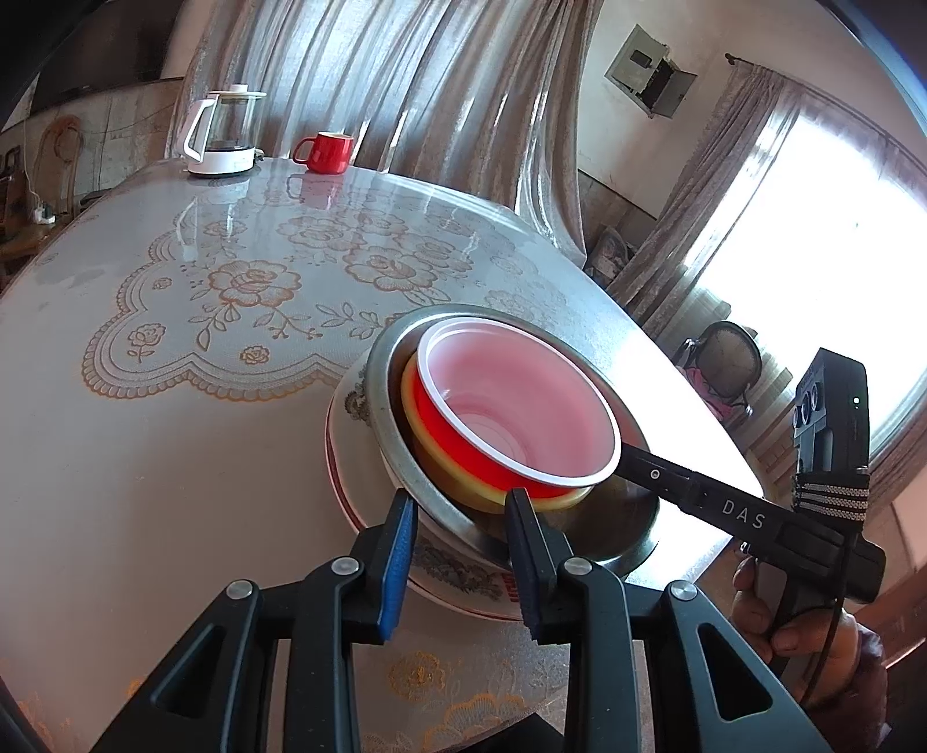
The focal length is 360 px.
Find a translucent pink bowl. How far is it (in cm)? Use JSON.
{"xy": [516, 398], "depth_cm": 21.4}
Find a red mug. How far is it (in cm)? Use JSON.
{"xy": [329, 155], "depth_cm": 55.2}
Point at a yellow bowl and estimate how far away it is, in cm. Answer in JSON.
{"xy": [468, 490], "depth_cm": 13.3}
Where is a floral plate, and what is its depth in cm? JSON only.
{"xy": [452, 578], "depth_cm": 13.3}
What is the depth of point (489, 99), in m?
1.314
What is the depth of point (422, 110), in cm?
134.8
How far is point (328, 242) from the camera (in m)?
0.370
